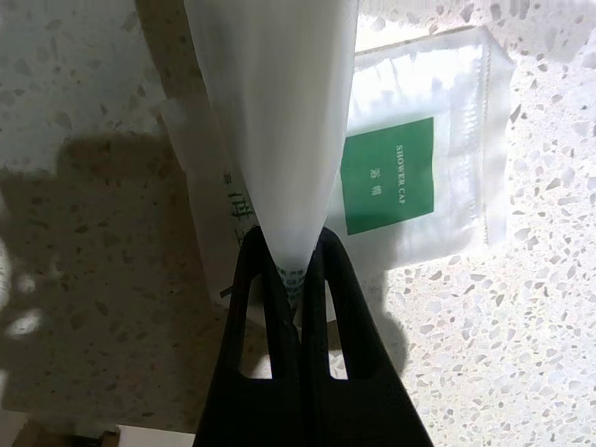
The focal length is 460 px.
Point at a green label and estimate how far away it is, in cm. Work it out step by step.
Pixel: (388, 154)
Endpoints: (379, 130), (400, 221)
Apparent span = sqrt((400 - 379)^2 + (221 - 130)^2) = 93 px
Actual span ≈ 2.9 cm
Depth = focal length * actual span / apparent span = 460 * 2.9 / 93 = 14.3 cm
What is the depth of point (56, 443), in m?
1.06
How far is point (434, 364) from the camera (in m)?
0.17
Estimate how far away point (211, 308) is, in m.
0.16
